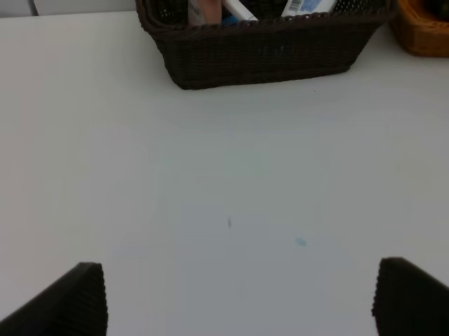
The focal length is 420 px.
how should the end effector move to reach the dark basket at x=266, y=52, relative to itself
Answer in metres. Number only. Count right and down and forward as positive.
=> (+0.041, -0.012, +0.377)
